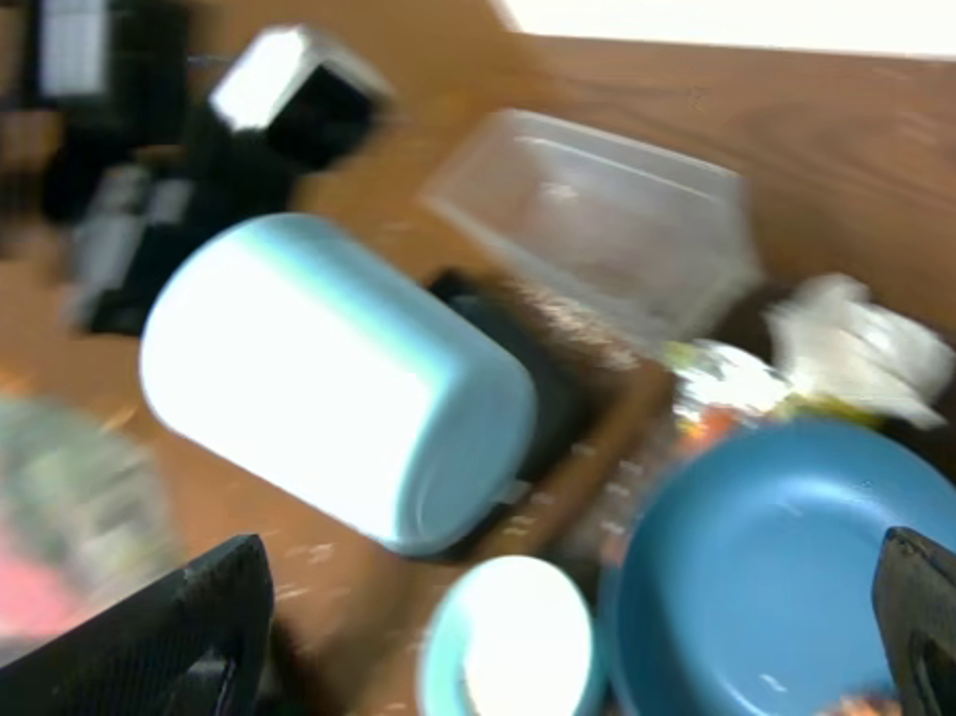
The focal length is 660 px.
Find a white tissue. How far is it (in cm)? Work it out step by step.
Location: (857, 355)
Opposite edges: (768, 322), (953, 370)
Apparent size = sqrt((953 - 768)^2 + (370 - 322)^2) = 191 px
Real size: about 12.6 cm
Depth = focal length * real size / apparent size = 660 * 12.6 / 191 = 43.5 cm
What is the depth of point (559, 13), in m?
0.895
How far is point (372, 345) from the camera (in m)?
0.176
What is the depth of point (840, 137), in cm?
56.1
